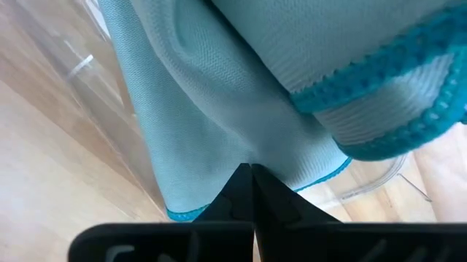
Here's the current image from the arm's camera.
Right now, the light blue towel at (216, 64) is 2.0 in from the gripper tips.
